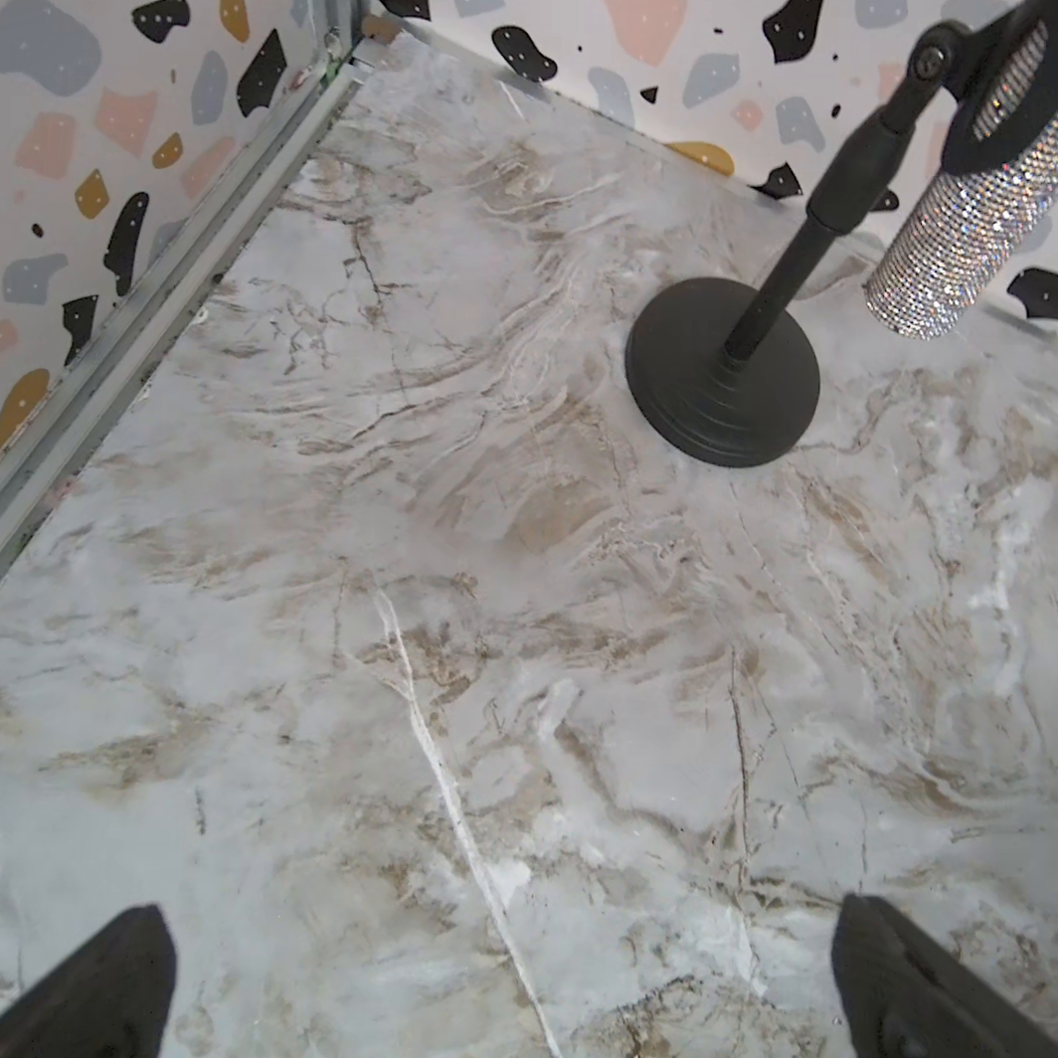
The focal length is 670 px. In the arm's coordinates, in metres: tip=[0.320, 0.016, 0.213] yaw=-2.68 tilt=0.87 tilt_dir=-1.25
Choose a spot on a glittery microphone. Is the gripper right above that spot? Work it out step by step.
Glittery microphone: pixel (982, 223)
Where the gripper would land: (417, 894)
Offset right in the image ≈ 0.180 m
Offset up in the image ≈ 0.207 m
Image right, in the arm's axes = (cos(yaw), sin(yaw)) = (cos(-2.68), sin(-2.68)) = (-0.895, -0.445)
Image up, in the arm's axes = (-sin(yaw), cos(yaw)) = (0.445, -0.895)
Move = offset right × image right + offset up × image up = 0.180 × (-0.895, -0.445) + 0.207 × (0.445, -0.895) = (-0.069, -0.265) m
Target = tip + move = (0.320, 0.016) + (-0.069, -0.265) = (0.251, -0.249) m
Length of the move = √((-0.069)² + (-0.265)²) = 0.274 m
Lined up (within 0.02 m)? 0.274 ≥ 0.02, so no
